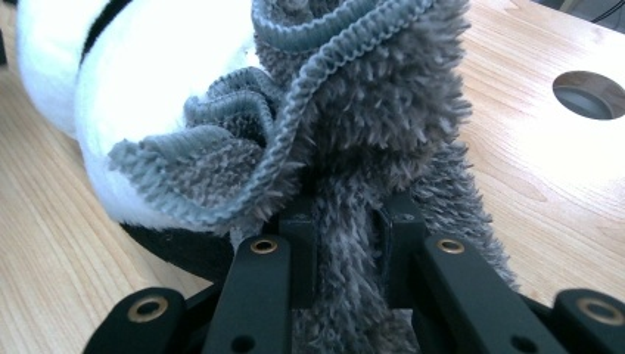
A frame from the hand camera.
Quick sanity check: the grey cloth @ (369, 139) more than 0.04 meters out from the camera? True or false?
True
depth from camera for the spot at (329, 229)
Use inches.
About 3.2 inches
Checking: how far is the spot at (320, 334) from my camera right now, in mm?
About 79 millimeters
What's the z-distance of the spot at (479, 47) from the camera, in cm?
About 26.8 centimeters
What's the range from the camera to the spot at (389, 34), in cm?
About 7.0 centimeters
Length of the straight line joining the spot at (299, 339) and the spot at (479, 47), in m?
About 0.279 meters
